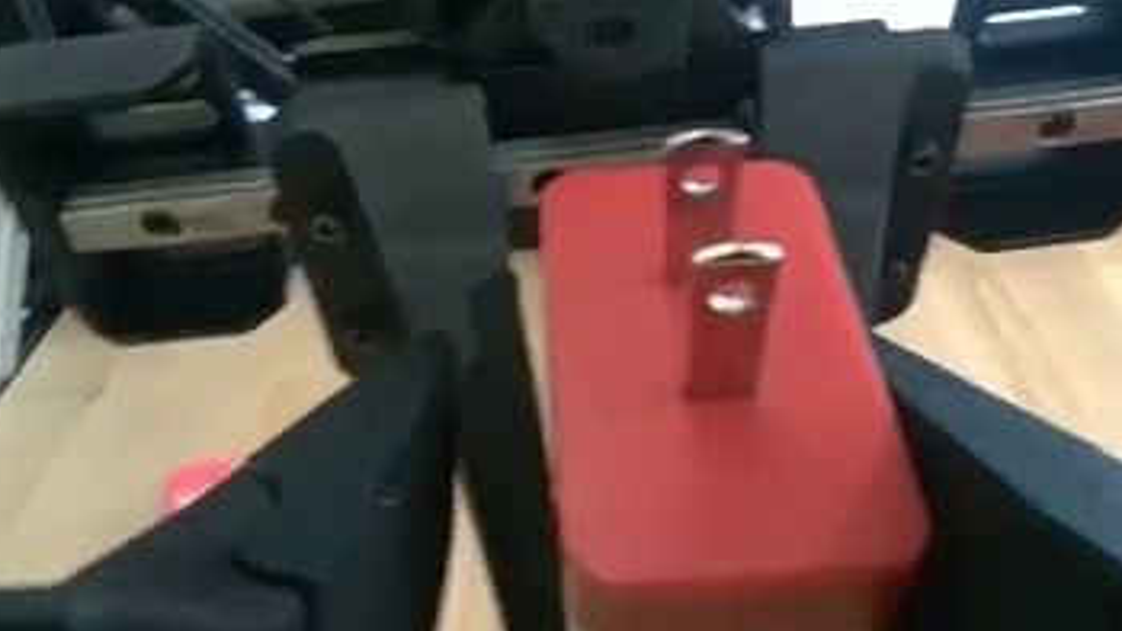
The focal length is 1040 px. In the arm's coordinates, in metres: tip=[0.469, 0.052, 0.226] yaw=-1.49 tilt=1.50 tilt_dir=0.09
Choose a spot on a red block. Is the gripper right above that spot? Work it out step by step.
Red block: pixel (742, 504)
Going straight down, the gripper lands at: (656, 363)
Gap right in the image ≈ 0.005 m
Gap up in the image ≈ -0.029 m
Image right, in the arm's axes = (cos(yaw), sin(yaw)) = (cos(-1.49), sin(-1.49)) = (0.081, -0.997)
Image up, in the arm's axes = (-sin(yaw), cos(yaw)) = (0.997, 0.081)
Move = gap right * image right + gap up * image up = 0.005 * (0.081, -0.997) + (-0.029) * (0.997, 0.081) = (-0.029, -0.007) m
New position = tip + move = (0.469, 0.052) + (-0.029, -0.007) = (0.440, 0.045) m
Length of the move = sqrt((-0.029)^2 + (-0.007)^2) = 0.030 m
Lined up (within 0.02 m)? 0.030 >= 0.02, so no
